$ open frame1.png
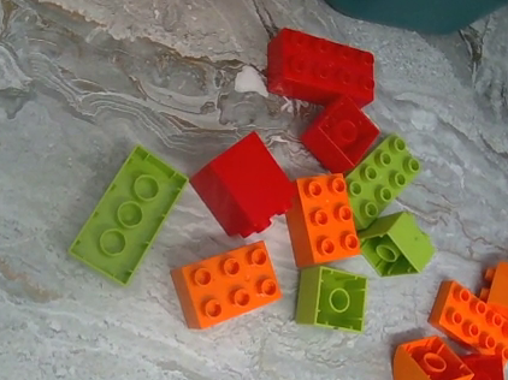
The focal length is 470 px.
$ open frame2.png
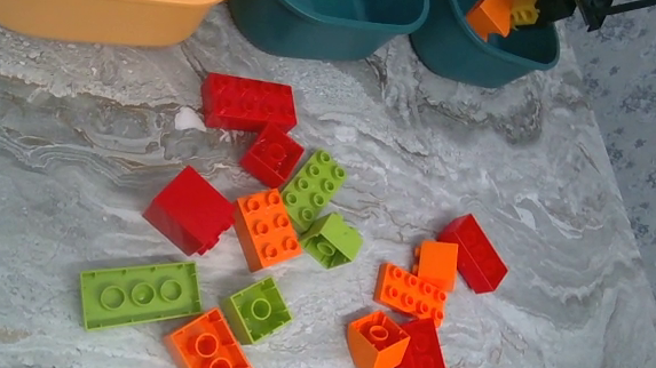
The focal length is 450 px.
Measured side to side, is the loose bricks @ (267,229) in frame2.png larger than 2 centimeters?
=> Yes.
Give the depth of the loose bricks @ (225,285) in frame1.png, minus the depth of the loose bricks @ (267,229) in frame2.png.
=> -5.6 centimeters.
